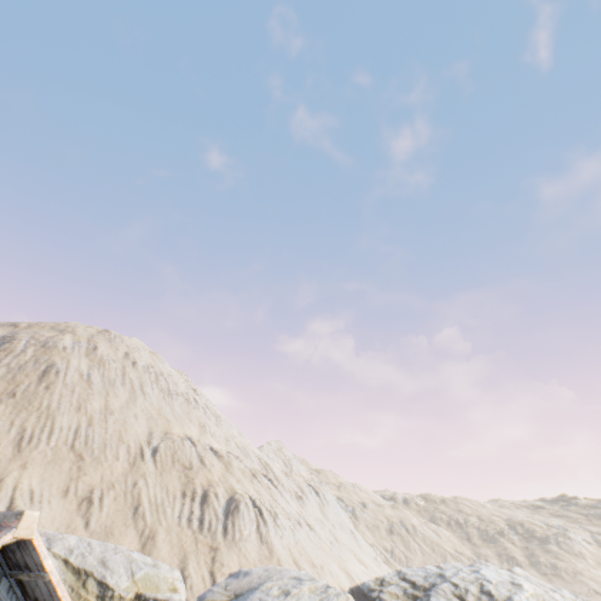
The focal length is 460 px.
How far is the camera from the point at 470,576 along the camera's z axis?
95.5 ft

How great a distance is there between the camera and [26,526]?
5945mm

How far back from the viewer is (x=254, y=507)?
183 ft

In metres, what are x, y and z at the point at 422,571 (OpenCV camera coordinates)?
(8.49, 19.01, 30.44)

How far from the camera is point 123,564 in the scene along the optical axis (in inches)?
1050

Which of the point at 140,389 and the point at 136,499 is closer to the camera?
the point at 136,499

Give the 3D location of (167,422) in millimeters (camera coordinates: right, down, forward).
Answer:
(-21583, 20455, 74579)

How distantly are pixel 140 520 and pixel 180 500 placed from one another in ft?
20.9

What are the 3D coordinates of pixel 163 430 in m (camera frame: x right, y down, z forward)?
(-21.03, 20.62, 70.35)

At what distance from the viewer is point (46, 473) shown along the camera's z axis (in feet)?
165

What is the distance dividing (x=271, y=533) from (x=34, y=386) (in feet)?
130

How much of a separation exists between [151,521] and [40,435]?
19104mm

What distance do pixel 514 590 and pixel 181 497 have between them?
39.0 metres

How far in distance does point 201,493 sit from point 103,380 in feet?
99.1

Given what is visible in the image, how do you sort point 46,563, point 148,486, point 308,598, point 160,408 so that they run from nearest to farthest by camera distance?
1. point 46,563
2. point 308,598
3. point 148,486
4. point 160,408

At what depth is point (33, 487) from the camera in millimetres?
47047

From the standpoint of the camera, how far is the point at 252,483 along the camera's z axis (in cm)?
6345

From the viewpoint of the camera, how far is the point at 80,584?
81.2 ft

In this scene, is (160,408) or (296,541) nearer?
(296,541)

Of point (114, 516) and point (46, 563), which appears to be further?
point (114, 516)

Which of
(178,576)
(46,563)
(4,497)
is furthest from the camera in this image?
(4,497)

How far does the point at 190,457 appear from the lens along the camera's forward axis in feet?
209

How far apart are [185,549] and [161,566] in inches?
706
